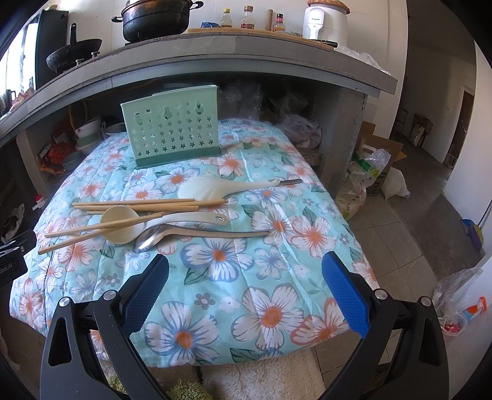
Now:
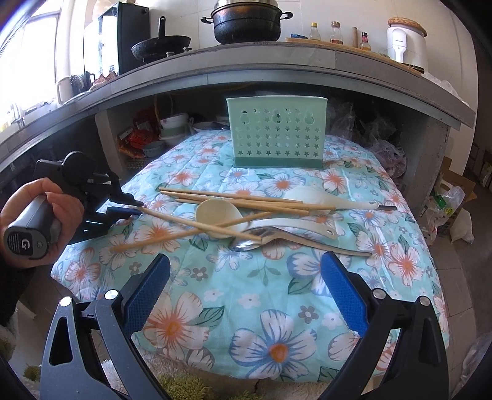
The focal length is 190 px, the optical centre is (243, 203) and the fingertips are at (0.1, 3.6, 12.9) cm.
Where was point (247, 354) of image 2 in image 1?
[161, 344]
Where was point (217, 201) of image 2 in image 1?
[118, 208]
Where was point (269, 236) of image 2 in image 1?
[160, 234]
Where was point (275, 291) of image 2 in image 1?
[172, 283]
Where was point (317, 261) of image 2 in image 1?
[210, 248]
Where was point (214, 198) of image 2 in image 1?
[115, 206]
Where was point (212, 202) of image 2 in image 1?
[114, 210]
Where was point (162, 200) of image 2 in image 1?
[75, 216]
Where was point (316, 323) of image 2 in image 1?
[214, 308]
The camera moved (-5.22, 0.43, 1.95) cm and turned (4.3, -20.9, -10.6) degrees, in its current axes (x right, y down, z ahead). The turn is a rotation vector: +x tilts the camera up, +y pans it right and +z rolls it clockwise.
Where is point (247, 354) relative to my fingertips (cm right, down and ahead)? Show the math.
Same point in image 1: (161, 344)
Lens distortion: too large to triangulate
Depth by eye ≈ 11.2 cm
Right of the camera ≈ 0.3 cm
Down from the camera ≈ 11.7 cm
From the fingertips = (right, down, depth) − fingertips = (0.3, 11.7, 11.2) − (0.1, 3.6, 12.9) = (0.2, 8.1, -1.7) cm
Would closing now pinch that exact spot? no
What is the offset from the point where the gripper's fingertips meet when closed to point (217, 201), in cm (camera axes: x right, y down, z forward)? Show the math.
Same point in image 1: (118, 208)
Lens distortion: too large to triangulate
Depth by eye ≈ 25.4 cm
Right of the camera = (x − centre x) × depth / focal length = (217 − 243) × 25.4 / 190 = -3.5 cm
Down from the camera = (y − centre y) × depth / focal length = (201 − 203) × 25.4 / 190 = -0.3 cm
From the fingertips = (right, down, depth) − fingertips = (-3.5, -0.3, 25.4) − (0.1, 3.6, 12.9) = (-3.6, -3.9, 12.5) cm
Would closing now pinch that exact spot? no
